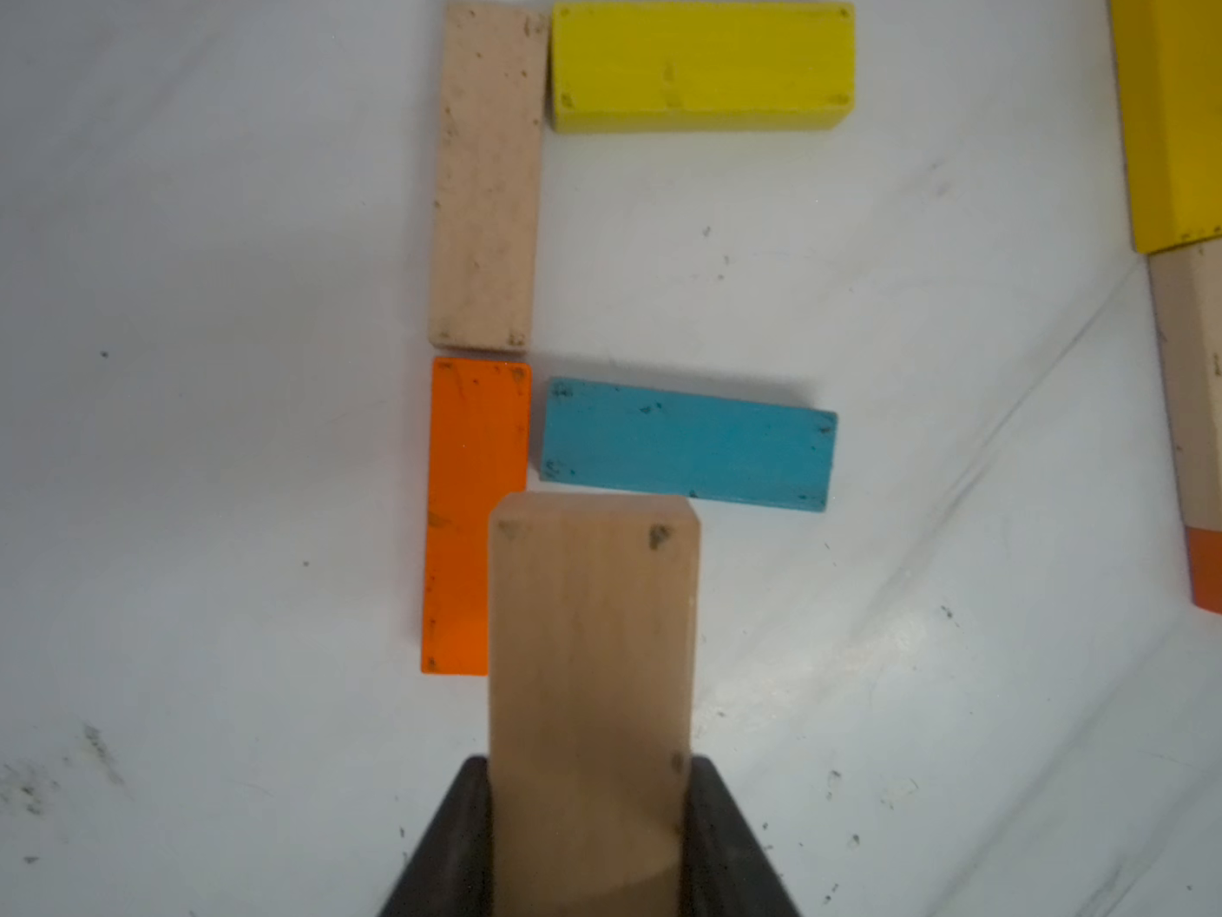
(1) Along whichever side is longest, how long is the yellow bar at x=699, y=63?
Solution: Approx. 8.9 cm.
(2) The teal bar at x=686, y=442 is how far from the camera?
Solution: Approx. 17.3 cm.
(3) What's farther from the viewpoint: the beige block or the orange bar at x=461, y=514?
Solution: The orange bar.
